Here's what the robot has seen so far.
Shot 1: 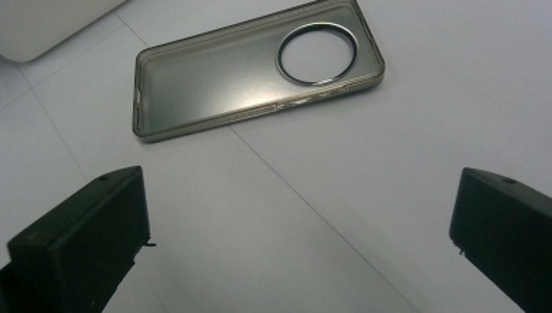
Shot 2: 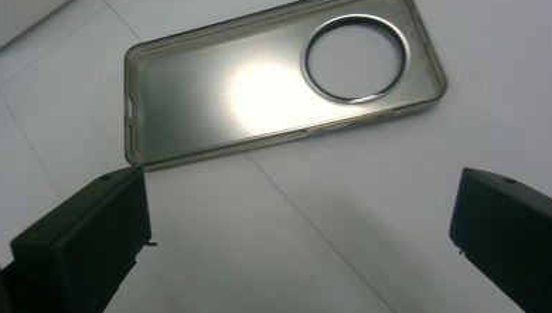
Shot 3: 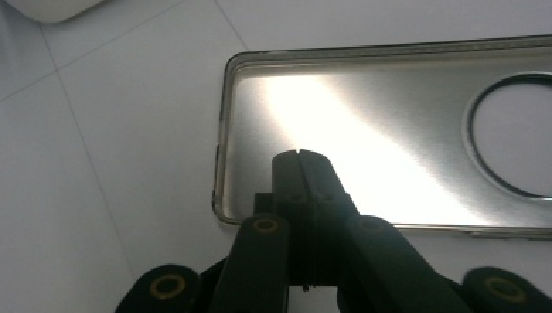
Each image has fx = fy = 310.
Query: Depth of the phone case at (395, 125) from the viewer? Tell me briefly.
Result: Depth: 5.2 in.
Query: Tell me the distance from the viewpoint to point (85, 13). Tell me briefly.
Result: About 6.7 in from the camera.
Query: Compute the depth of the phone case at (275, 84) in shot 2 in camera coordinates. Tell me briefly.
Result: It's roughly 6.8 in from the lens.
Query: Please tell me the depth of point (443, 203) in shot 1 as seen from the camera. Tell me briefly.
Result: About 6.3 in.
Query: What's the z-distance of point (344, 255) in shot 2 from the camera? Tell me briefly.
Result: Point (344, 255) in shot 2 sits about 5.5 in away.
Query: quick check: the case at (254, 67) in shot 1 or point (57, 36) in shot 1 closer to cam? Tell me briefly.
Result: The case at (254, 67) in shot 1 is nearer.
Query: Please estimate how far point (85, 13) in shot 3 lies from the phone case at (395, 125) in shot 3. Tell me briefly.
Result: Approximately 6.9 in.
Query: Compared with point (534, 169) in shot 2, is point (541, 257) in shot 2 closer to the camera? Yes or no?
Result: yes
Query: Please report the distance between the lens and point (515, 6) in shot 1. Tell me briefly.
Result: Point (515, 6) in shot 1 sits about 8.3 in away.
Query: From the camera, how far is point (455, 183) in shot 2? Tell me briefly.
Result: Somewhere near 5.7 in.
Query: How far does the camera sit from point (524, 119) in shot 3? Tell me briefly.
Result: Estimated at 5.1 in.
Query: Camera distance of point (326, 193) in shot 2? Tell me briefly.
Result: Close to 5.9 in.
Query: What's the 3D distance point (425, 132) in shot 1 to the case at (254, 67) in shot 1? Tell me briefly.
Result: Looks like 4.7 in.
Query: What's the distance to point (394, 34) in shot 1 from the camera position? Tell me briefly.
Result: 8.4 in or so.
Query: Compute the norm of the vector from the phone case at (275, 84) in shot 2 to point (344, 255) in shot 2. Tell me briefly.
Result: ~3.8 in
